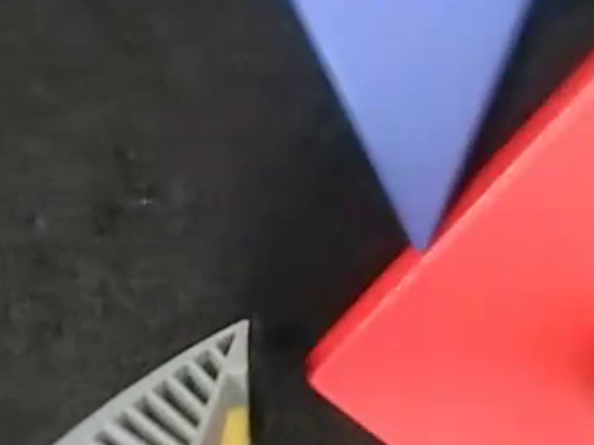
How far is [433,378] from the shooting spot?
0.12m

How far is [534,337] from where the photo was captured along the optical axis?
119 mm

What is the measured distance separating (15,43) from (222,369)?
54 millimetres

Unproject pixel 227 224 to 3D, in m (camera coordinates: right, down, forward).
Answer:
(-0.010, 0.000, 0.121)

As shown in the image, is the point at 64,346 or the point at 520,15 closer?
the point at 520,15

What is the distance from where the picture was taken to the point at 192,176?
0.12m

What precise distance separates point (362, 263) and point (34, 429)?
6.0cm

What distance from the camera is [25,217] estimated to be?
0.394ft

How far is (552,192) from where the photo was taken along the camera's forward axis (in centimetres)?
11.3

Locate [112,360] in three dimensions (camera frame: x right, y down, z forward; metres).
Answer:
(-0.029, 0.022, 0.127)

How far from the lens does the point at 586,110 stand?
0.11 metres

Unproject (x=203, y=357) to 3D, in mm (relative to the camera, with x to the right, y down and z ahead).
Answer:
(-13, 19, 113)

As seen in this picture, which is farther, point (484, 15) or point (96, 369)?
point (96, 369)

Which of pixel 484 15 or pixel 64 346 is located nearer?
pixel 484 15

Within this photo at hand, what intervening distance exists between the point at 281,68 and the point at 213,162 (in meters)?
0.02

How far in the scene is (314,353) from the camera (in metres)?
0.12

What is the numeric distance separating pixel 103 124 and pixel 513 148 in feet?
0.19

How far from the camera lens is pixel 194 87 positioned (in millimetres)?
114

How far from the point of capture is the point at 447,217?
0.383 feet

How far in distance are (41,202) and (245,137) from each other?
3.2 centimetres

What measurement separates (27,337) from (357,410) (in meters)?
0.05
